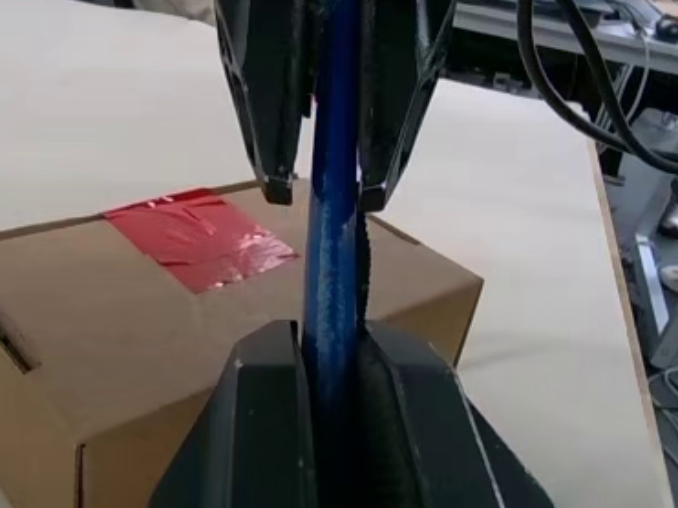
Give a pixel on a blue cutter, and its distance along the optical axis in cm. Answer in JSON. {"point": [329, 280], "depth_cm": 9.1}
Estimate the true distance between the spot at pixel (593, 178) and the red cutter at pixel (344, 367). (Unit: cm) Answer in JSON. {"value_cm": null}
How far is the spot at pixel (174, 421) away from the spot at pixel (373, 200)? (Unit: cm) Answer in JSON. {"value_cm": 8.4}
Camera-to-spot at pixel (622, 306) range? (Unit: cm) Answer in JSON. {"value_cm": 37.6}
